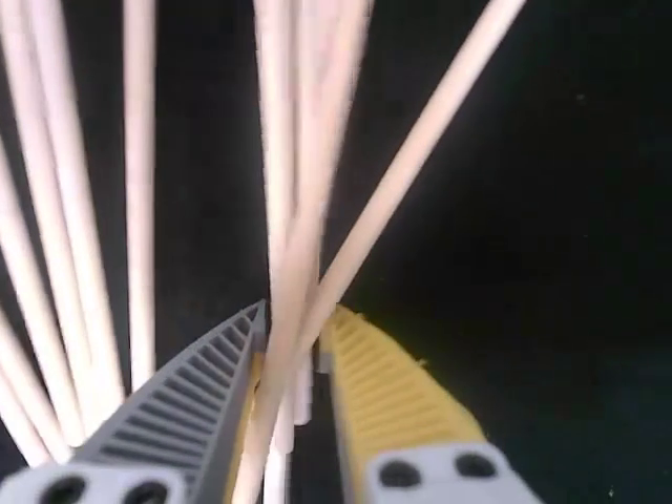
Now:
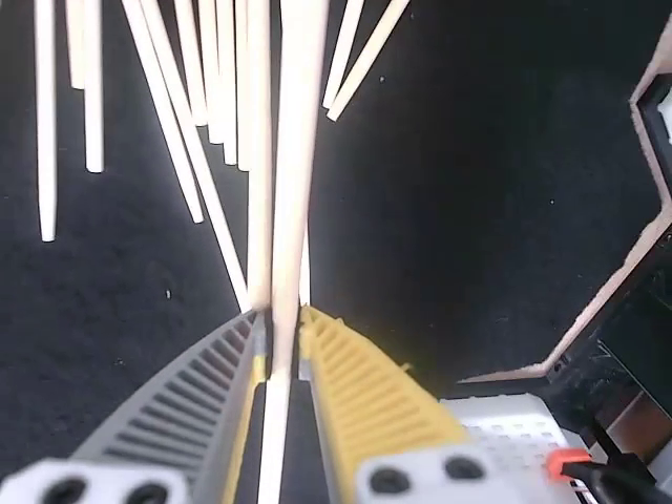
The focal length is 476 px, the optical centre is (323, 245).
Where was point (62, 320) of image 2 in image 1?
out of view
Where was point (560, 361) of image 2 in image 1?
out of view
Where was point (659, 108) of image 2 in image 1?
out of view
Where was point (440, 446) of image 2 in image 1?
on the gripper
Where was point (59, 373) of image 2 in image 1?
out of view
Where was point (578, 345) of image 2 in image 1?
out of view
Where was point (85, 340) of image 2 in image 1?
out of view
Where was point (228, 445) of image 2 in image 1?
on the gripper
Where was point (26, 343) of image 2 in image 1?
out of view
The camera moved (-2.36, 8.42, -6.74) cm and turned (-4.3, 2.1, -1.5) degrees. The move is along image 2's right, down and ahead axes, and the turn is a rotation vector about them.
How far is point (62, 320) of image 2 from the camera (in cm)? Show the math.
Same point in image 1: out of view, so can't triangulate
Depth by eye: about 23.9 cm
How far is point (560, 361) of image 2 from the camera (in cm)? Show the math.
Same point in image 1: out of view, so can't triangulate
Depth by eye: about 24.5 cm
